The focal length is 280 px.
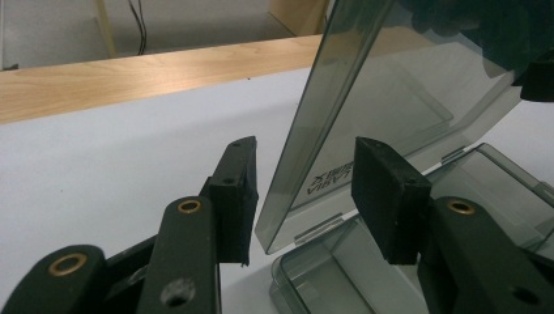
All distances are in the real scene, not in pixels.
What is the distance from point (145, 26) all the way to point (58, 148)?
1.554 metres

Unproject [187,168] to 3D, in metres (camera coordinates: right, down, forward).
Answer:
(-0.063, 0.008, 0.200)

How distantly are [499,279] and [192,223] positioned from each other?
0.062 meters

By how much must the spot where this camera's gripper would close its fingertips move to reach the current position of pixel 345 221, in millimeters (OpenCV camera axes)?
(26, 32, 37)

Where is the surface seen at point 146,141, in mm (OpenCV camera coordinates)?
(-96, -11, 209)

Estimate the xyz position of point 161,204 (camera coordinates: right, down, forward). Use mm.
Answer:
(-73, 30, 178)

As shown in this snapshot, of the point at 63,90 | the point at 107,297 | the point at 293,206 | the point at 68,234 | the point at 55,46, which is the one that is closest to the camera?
the point at 107,297

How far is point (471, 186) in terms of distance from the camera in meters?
0.187

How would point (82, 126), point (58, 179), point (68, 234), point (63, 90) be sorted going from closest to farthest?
point (68, 234) < point (58, 179) < point (82, 126) < point (63, 90)

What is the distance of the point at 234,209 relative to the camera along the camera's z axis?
0.252 ft

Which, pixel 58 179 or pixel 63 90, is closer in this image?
pixel 58 179

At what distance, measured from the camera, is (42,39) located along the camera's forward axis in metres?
1.392

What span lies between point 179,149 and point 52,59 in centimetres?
154.3

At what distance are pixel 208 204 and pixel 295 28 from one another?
2057 millimetres

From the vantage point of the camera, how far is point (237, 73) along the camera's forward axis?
32.9cm

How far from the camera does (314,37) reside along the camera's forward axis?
0.430 meters

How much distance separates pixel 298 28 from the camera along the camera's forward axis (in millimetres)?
1908

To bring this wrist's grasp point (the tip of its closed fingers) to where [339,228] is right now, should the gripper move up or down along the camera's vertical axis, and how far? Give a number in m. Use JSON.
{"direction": "down", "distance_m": 0.035}

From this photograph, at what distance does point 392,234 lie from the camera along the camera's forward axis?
75mm

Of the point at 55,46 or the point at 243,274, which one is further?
the point at 55,46

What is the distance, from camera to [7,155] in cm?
18.2

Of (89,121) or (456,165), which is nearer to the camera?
(456,165)

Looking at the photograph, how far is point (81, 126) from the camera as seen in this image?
0.683ft

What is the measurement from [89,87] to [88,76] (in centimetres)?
1.7

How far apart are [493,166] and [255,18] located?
73.45 inches

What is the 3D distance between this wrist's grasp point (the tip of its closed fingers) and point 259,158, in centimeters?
10.9

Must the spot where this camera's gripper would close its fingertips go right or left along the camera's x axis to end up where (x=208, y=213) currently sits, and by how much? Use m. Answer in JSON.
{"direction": "left", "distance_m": 0.027}
